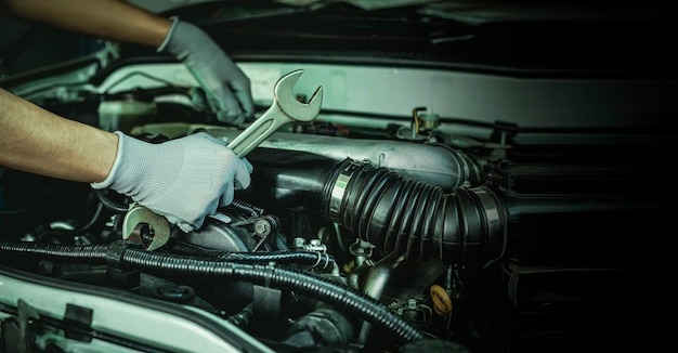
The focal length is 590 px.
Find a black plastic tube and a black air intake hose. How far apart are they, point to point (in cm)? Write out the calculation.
Black plastic tube: pixel (272, 279), depth ≈ 54.9 cm
Black air intake hose: pixel (416, 214), depth ≈ 59.4 cm
Gap across the image ≈ 15.2 cm
Depth gap = 59.4 - 54.9 = 4.5 cm
Distance = sqrt(gap across the image^2 + depth gap^2) = sqrt(15.2^2 + 4.5^2) = 15.9 cm
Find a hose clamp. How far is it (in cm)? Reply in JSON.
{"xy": [341, 190], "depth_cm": 62.7}
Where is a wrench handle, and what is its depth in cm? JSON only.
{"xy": [257, 132], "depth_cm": 63.4}
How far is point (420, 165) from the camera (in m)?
0.70
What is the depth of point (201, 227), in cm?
63.6
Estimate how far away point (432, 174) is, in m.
0.70
